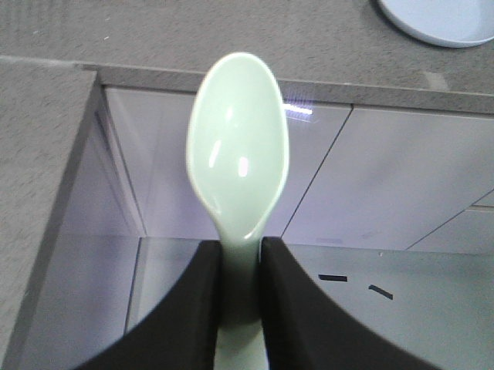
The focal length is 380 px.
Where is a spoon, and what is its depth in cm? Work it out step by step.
Pixel: (237, 135)
Edge pixels: (237, 53), (237, 346)
Size in pixels = 346 - 53 = 293 px
Real size ~ 9.1 cm
Distance = focal length * real size / size in pixels = 380 * 9.1 / 293 = 11.8 cm
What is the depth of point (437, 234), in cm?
107.7
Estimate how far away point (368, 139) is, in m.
0.654
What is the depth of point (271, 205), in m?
0.119
